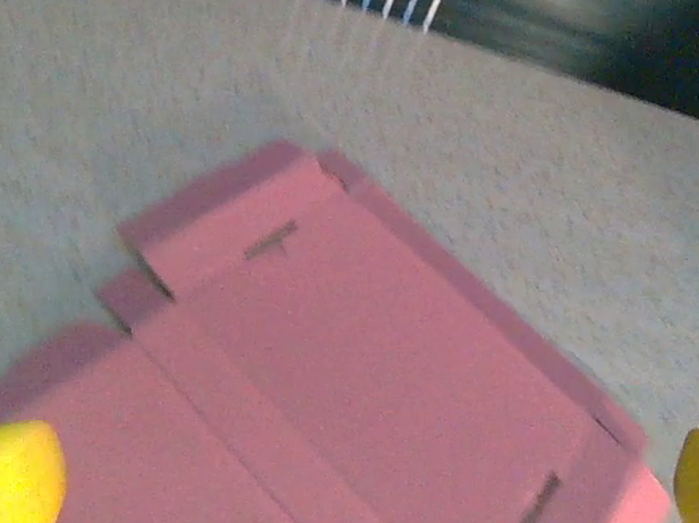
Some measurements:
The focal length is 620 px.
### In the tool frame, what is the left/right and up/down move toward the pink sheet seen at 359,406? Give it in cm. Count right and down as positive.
(-0.4, 14.6)

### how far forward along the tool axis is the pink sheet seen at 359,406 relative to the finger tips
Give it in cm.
16.9

